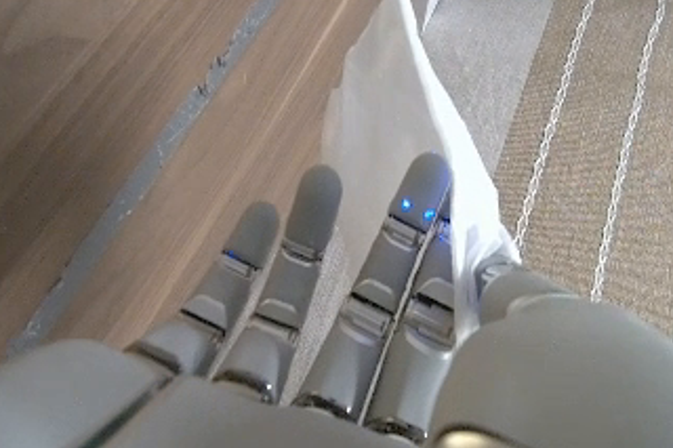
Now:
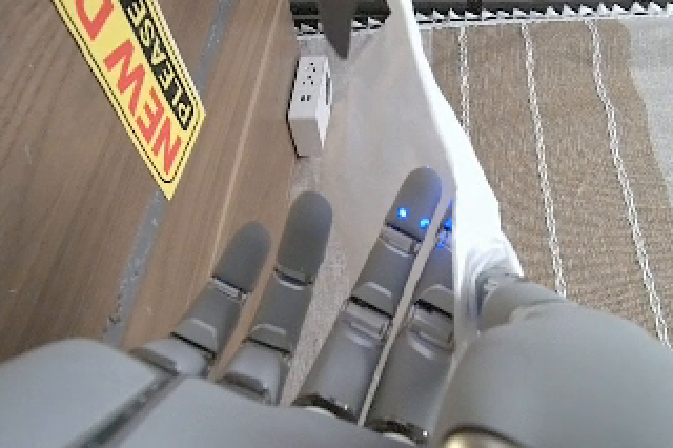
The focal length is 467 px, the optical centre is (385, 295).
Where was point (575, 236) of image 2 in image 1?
[634, 213]
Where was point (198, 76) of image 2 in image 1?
out of view
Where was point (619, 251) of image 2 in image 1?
[669, 243]
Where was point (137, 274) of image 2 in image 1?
[247, 36]
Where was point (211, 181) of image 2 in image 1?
out of view
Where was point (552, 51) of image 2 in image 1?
out of view
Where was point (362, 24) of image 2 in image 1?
out of view
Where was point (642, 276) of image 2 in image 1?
out of view
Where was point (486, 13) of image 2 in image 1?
out of view
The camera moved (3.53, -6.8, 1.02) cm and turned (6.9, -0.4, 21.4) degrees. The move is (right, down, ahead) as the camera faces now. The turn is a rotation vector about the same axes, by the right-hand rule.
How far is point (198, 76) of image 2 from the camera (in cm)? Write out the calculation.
Match in image 1: out of view, so can't triangulate
Depth by eye ≈ 42.3 cm
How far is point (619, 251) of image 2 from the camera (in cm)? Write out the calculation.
Match in image 1: (669, 243)
Lens distortion: small
With the camera's turn undone = (669, 243) rotated by (-6.9, 0.4, -21.4) degrees = (640, 199)
Shift in y = 199 - 251 = -52 px
Pixels from centre = 199 - 295 = -96 px
Depth = (focal length · move down - pixels from centre · move ahead) / shift = (467 · (-6.8) - (-96) · 1.02) / (-52) = (-3175.6 - (-97.92)) / (-52) = -3077.68 / (-52) = 59.2 cm
